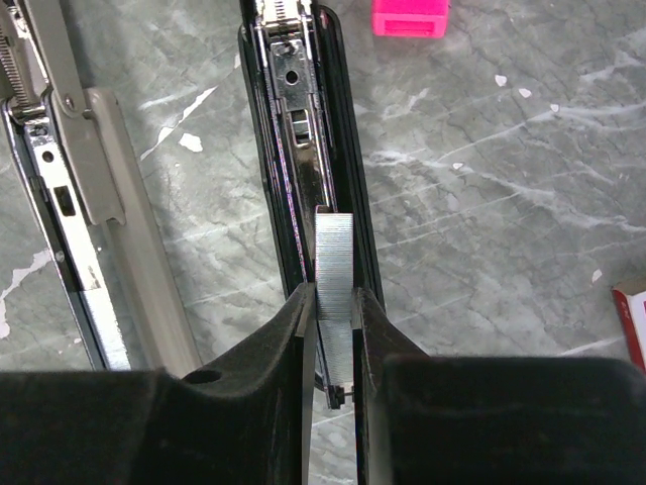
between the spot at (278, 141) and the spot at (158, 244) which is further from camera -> spot at (158, 244)
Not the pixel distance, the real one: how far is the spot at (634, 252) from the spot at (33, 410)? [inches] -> 8.3
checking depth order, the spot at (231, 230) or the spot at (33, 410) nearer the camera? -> spot at (33, 410)
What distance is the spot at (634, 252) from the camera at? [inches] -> 6.9
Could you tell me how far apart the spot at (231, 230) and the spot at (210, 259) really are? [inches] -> 0.6
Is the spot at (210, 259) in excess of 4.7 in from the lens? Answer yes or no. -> Yes.
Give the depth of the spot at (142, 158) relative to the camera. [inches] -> 7.0
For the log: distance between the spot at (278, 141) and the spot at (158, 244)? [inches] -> 2.9
